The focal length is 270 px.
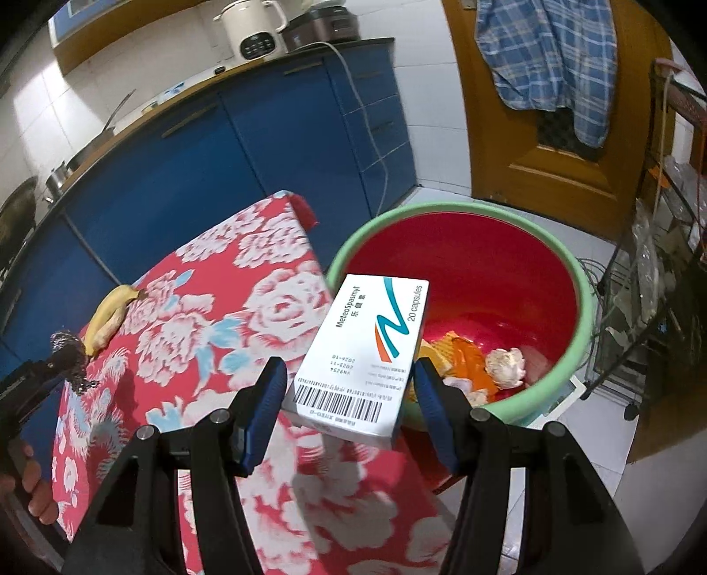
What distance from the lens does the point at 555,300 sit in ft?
0.722

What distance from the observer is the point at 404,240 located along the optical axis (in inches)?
12.34

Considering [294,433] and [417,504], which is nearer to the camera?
[417,504]

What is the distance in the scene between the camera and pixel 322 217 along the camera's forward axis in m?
0.909

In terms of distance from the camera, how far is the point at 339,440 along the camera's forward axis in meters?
0.143

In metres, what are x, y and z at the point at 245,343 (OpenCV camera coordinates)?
(-0.089, 0.043, 0.213)

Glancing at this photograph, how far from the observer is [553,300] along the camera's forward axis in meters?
0.224

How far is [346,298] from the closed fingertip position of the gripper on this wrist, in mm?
35

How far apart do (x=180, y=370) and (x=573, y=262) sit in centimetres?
37.4

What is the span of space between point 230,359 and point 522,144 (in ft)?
3.681

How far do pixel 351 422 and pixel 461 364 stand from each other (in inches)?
12.23

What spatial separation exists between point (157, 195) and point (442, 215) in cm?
60.4

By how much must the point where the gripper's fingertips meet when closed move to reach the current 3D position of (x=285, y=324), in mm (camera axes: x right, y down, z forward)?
(-55, -11, 85)

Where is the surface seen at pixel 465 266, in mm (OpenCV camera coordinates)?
(149, -34, 332)

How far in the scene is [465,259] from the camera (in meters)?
0.323

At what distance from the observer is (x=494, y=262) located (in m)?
0.301

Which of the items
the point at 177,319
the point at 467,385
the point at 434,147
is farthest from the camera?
the point at 434,147

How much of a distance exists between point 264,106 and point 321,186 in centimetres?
33.5

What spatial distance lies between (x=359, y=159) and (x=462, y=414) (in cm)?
100.6

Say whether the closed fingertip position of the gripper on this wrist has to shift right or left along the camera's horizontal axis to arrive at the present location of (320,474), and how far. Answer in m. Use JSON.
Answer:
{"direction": "left", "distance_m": 0.019}

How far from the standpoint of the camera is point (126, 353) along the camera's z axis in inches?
10.17

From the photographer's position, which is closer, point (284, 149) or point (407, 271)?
point (407, 271)

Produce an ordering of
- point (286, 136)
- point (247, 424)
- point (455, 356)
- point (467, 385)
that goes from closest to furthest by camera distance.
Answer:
point (247, 424)
point (467, 385)
point (455, 356)
point (286, 136)

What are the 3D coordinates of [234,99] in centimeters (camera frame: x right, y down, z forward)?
(-29.9, -49.3, 51.6)

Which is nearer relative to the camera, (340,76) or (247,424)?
(247,424)

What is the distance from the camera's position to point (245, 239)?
1.088 ft

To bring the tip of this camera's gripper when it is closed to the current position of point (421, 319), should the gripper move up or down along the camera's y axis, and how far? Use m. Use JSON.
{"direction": "up", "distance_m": 0.024}
